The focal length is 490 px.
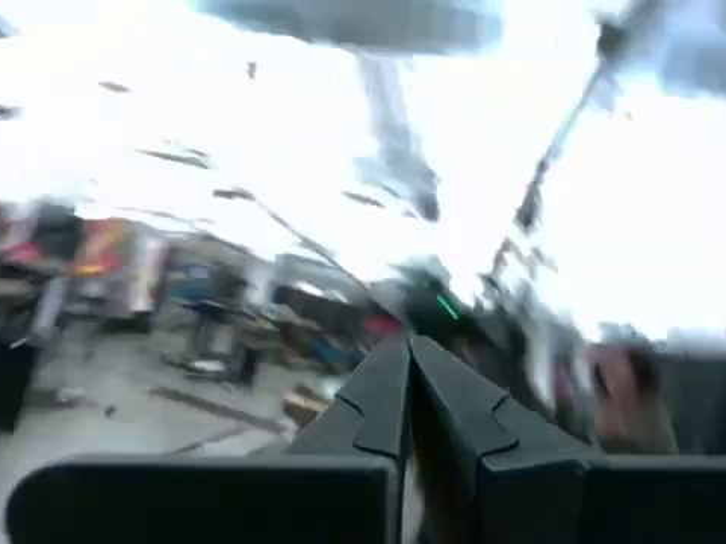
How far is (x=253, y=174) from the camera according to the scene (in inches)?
166.19

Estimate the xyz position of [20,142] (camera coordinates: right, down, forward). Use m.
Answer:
(-2.732, -1.030, 3.894)

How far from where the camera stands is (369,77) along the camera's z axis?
338.6 cm

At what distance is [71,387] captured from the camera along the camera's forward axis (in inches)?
160.12

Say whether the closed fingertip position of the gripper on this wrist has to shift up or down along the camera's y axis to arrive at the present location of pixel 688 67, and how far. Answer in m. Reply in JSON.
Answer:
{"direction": "up", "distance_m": 1.058}

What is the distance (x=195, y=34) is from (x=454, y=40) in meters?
1.921

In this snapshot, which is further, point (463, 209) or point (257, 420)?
point (257, 420)

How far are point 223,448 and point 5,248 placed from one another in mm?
2342

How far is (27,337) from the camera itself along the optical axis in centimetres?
317.7

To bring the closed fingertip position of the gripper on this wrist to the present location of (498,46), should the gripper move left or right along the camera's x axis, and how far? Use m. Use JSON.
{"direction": "right", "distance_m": 0.751}

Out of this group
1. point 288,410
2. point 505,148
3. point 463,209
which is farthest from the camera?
point 463,209

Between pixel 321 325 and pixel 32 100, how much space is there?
2.990 meters

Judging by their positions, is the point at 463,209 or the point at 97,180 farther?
the point at 97,180

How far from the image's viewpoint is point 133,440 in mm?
3404

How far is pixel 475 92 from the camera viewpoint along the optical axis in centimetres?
309.2

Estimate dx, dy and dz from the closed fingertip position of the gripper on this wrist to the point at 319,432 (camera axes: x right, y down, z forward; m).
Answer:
(-0.017, 0.001, -0.046)

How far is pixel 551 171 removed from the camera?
3.106m

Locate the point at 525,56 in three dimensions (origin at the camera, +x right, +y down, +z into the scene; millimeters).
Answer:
(928, -1232, 2784)

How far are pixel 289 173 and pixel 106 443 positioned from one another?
244.0 centimetres

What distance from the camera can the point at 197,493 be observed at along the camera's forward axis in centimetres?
3.4

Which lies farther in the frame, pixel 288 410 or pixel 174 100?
pixel 174 100

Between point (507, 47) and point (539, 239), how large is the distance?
1196 mm

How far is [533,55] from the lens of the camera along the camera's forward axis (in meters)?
2.765

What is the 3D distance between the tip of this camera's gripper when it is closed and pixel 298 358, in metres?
4.693

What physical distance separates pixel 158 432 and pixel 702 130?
162.80 inches

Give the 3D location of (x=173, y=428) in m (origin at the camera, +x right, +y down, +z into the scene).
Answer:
(-1.490, 1.229, 3.828)

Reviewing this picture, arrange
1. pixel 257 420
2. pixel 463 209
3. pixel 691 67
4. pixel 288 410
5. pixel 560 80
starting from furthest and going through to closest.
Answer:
pixel 257 420 → pixel 463 209 → pixel 560 80 → pixel 691 67 → pixel 288 410
